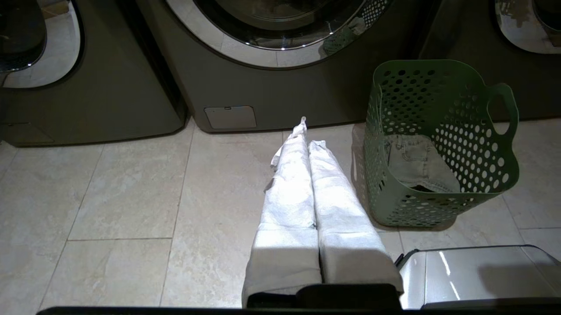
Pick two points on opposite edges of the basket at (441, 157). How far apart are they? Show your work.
True size ≈ 40.1 cm
Opposite edges: (440, 60), (442, 221)
Apparent size = √((442 - 440)² + (221 - 60)²) = 161 px
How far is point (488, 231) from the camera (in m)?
0.755
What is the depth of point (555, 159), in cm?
85.1
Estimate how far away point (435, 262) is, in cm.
50.2
